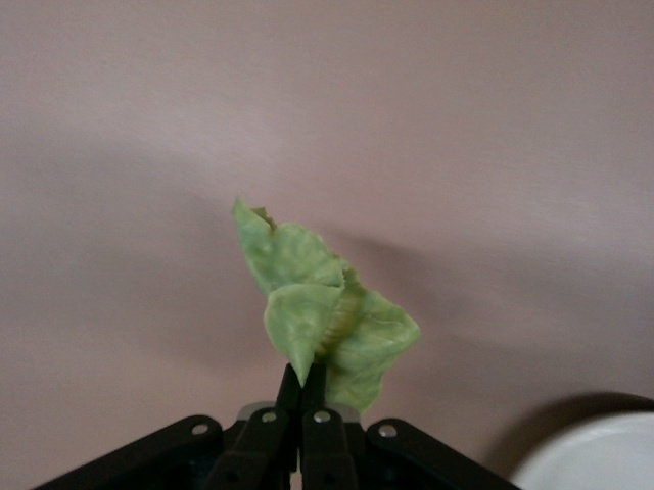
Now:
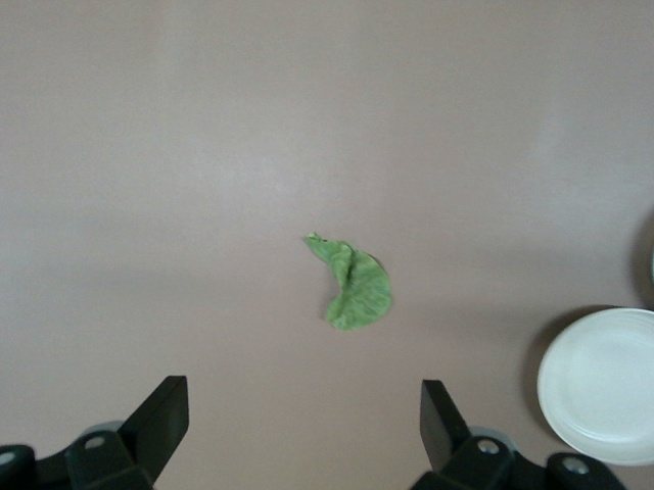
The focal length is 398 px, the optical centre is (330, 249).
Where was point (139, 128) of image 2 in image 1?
out of view
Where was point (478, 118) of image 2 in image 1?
[479, 18]
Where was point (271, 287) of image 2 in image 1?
[66, 276]
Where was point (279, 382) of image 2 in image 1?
[68, 438]
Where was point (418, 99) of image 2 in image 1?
out of view
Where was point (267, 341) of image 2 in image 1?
[53, 368]
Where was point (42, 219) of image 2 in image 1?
out of view
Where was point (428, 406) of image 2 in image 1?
on the gripper
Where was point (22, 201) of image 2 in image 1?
out of view
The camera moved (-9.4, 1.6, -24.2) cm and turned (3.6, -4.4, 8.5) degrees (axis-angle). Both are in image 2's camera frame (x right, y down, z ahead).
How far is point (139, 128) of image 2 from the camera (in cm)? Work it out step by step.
Same point in image 1: out of view, so can't triangulate
Depth ≈ 57.1 cm
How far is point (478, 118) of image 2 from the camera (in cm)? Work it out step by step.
Same point in image 1: (479, 18)
Lens distortion: small
Without the rotation = (479, 18) rotated by (-3.6, 4.4, -8.5) degrees = (475, 23)
Shift in y = 23 − 118 = -95 px
Pixels from centre = 23 − 249 = -226 px
Depth = (focal length × move down − pixels from centre × move ahead) / shift = (398 × 1.6 − (-226) × (-24.2)) / (-95) = (636.8 − 5469.2) / (-95) = -4832.4 / (-95) = 50.9 cm
